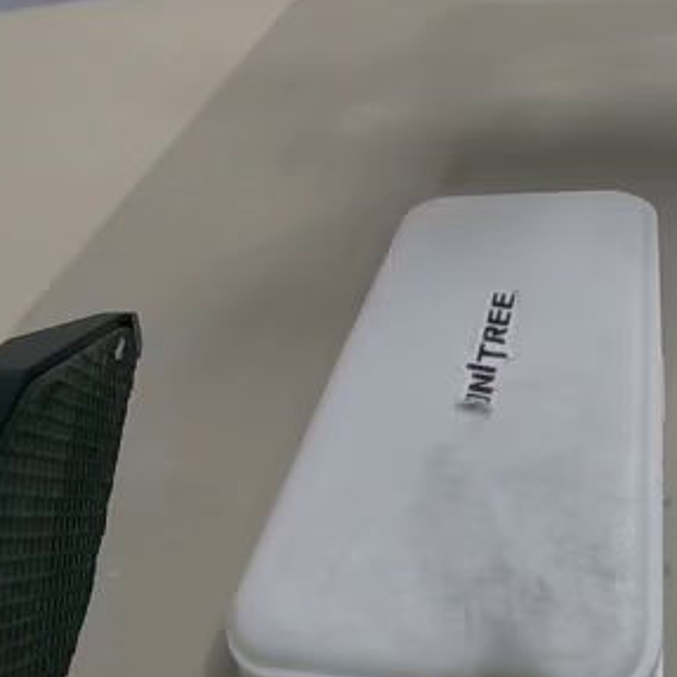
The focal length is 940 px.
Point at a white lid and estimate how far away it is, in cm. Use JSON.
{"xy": [461, 550], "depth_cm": 19.2}
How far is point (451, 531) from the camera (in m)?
0.20
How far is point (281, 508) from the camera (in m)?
0.21
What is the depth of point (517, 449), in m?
0.22
